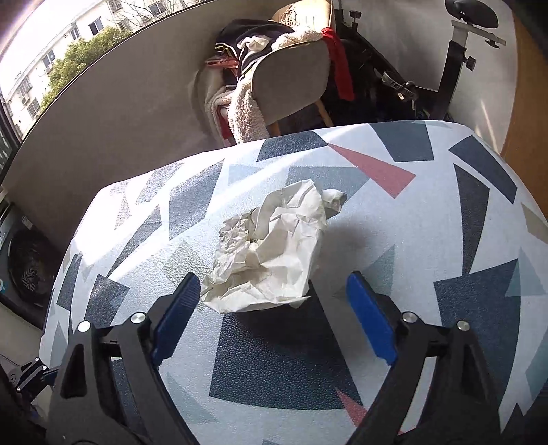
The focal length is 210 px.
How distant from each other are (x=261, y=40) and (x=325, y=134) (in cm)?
57.4

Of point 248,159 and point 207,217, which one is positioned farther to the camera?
point 248,159

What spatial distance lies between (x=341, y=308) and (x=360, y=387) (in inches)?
2.59

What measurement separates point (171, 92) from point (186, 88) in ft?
0.265

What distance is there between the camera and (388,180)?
212 millimetres

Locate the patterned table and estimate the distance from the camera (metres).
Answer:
[445,223], 0.157 metres

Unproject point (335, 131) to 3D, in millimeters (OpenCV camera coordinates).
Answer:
(96, -140, 305)

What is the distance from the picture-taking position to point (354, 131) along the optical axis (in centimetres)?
29.1

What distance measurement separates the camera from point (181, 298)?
3.44 inches

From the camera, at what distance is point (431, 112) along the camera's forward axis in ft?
1.899

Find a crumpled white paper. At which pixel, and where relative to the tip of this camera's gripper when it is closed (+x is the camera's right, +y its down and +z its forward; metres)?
[271,246], offset (-0.003, -0.018, 0.013)

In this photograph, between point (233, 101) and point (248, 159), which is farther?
point (233, 101)

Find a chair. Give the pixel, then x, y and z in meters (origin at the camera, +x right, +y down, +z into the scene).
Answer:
[291,79], at (0.055, -0.451, 0.569)

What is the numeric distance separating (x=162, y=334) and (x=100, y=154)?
1.206m

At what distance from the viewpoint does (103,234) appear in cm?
32.7

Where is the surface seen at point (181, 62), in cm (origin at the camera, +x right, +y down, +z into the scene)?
(-46.2, -77.9, 74.9)

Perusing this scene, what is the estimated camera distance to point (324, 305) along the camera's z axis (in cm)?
15.3

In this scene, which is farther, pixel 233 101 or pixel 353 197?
pixel 233 101

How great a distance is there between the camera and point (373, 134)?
0.274m

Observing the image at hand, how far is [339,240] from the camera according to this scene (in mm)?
186
